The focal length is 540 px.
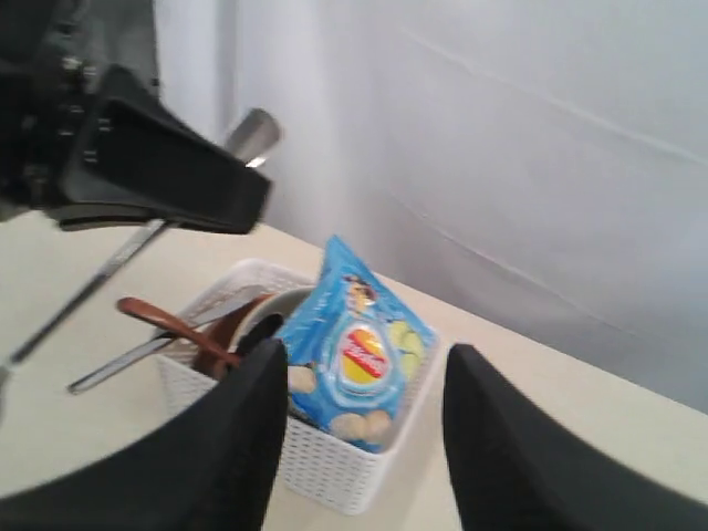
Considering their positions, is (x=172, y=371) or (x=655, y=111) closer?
(x=172, y=371)

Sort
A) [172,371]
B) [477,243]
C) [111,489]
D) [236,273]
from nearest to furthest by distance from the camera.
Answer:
[111,489]
[172,371]
[236,273]
[477,243]

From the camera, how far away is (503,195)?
2.800ft

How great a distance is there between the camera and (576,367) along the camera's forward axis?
597 millimetres

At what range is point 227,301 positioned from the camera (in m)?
0.506

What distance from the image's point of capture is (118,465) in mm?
68

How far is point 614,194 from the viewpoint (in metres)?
0.772

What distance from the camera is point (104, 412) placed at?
475 millimetres

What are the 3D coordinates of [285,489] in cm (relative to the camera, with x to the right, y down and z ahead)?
(-5.3, 19.6, 43.8)

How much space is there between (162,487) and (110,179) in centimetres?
13.4

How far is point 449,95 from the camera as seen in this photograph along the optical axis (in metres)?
0.828

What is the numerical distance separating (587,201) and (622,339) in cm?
23.4

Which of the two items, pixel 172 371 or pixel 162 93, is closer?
pixel 172 371

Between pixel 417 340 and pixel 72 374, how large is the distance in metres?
0.320

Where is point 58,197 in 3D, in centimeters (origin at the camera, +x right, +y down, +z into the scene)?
(-9.1, -1.4, 17.0)

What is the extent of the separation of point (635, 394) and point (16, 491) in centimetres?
57.1

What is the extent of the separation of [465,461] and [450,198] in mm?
821

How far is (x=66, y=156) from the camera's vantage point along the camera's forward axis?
166 millimetres

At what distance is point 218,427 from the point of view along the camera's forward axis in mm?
80

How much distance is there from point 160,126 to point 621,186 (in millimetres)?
728

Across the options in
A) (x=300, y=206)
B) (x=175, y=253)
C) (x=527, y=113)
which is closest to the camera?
(x=175, y=253)

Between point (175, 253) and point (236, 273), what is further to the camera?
point (175, 253)

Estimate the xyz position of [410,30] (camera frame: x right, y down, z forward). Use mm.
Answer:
(87, -316, 814)
